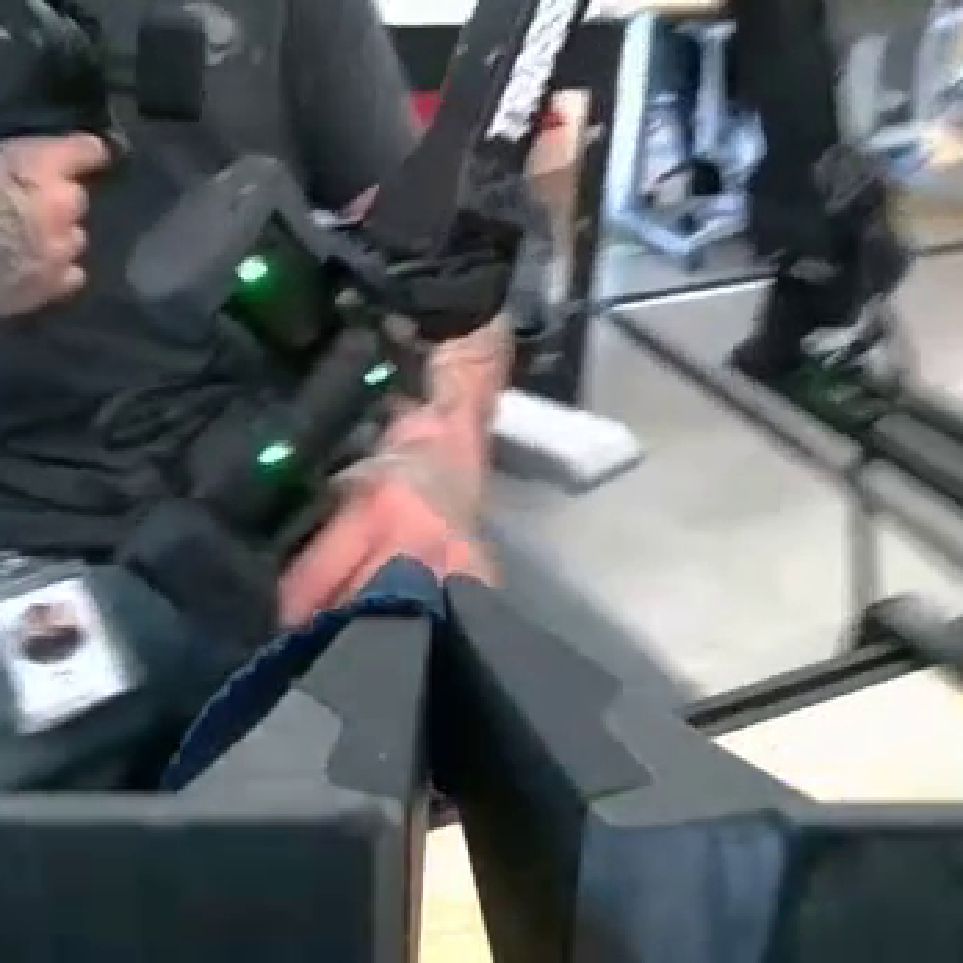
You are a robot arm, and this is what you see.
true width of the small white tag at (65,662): 2.2 inches
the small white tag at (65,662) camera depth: 18.3 inches
